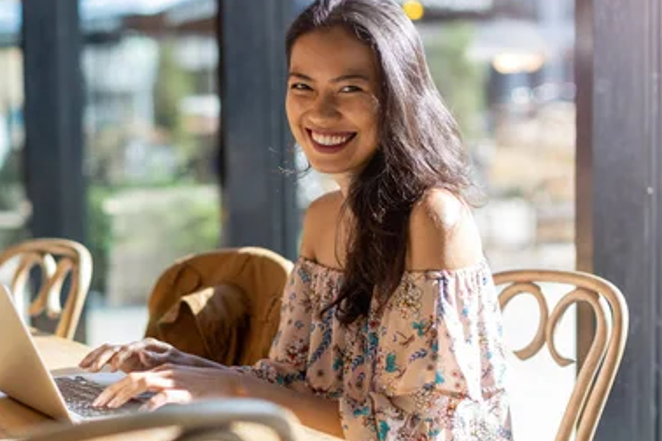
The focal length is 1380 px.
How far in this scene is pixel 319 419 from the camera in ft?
6.16

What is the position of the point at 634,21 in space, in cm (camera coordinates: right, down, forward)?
(54, -35, 249)

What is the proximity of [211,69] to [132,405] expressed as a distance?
8.55 ft

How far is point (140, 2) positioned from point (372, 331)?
304cm

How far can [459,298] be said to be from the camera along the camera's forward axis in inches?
72.8

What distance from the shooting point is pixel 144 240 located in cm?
482

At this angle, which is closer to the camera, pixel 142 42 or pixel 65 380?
pixel 65 380

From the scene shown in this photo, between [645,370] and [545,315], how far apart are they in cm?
46

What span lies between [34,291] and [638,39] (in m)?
3.35

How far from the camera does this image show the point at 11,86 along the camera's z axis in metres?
6.05

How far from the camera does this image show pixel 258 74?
350cm

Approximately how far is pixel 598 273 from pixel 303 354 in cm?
64

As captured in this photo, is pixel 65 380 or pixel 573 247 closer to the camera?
pixel 65 380

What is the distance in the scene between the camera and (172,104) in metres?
4.65

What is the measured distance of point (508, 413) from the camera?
1996 mm

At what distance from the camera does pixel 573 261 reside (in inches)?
104

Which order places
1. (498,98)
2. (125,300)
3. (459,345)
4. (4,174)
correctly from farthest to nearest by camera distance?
(4,174), (125,300), (498,98), (459,345)

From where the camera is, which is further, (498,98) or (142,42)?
(142,42)

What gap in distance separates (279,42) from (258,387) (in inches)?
68.1

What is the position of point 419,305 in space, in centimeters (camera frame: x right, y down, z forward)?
(12, 11, 184)

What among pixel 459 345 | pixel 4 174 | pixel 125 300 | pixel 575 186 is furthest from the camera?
pixel 4 174

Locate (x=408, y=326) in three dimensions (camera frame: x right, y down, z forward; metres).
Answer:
(0.10, 0.14, 1.83)

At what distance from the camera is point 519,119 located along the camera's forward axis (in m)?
3.05
